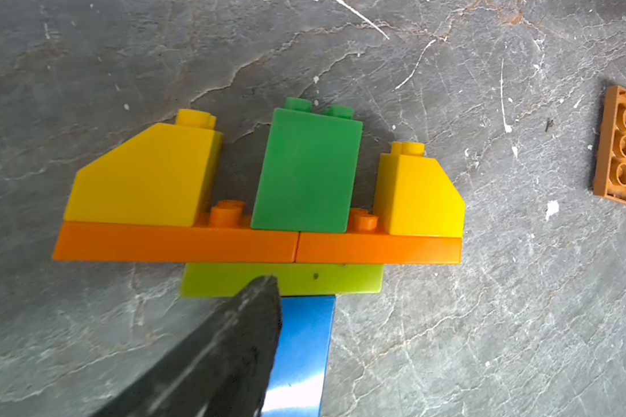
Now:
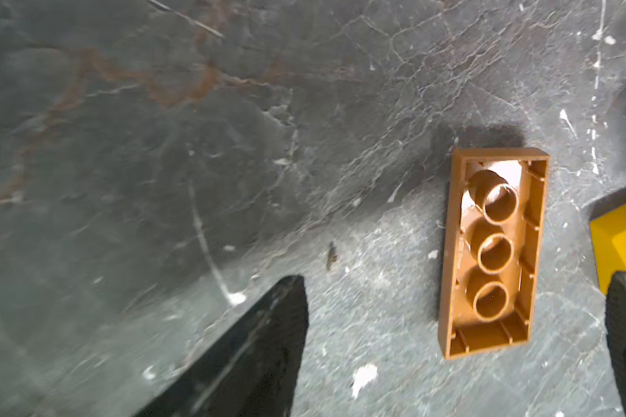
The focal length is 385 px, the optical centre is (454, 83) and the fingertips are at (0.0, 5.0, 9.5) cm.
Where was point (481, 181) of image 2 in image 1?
[620, 105]
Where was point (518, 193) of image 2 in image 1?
out of view
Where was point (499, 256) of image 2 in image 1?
out of view
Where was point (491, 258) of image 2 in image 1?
[625, 150]
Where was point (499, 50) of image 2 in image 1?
[624, 51]
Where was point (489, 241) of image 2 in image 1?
[624, 140]
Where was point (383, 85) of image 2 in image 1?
[578, 47]
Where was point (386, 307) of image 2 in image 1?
[567, 168]
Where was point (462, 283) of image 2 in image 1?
[611, 162]
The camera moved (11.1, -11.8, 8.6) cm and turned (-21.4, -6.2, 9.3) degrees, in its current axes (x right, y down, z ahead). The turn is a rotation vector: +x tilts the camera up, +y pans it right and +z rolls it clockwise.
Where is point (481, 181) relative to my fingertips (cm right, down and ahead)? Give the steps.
Same point in image 1: (620, 105)
Lens distortion: small
Corrected for the turn = (620, 105) rotated by (21.4, 6.2, -9.3) degrees = (675, -81)
Shift in y = -81 - 181 = -262 px
Pixels from centre = -81 - 83 = -164 px
Depth = (focal length * move down - pixels from centre * move ahead) / shift = (385 * (-11.8) - (-164) * 8.6) / (-262) = (-4543 - (-1410.4)) / (-262) = -3132.6 / (-262) = 12.0 cm
Right of the camera ≈ 0.8 cm
Down from the camera ≈ 2.8 cm
From the fingertips = (right, down, depth) - fingertips = (0.8, 2.8, 12.0) - (0.0, 5.0, 9.5) = (0.8, -2.2, 2.5) cm
Would closing now pinch that exact spot? no
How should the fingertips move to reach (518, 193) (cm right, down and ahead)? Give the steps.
Same point in image 1: out of view, so can't triangulate
Depth ≈ 12.9 cm
Right of the camera ≈ 2.2 cm
Down from the camera ≈ 3.4 cm
From the fingertips = (right, down, depth) - fingertips = (2.2, 3.4, 12.9) - (0.0, 5.0, 9.5) = (2.2, -1.6, 3.4) cm
Would closing now pinch that exact spot? no
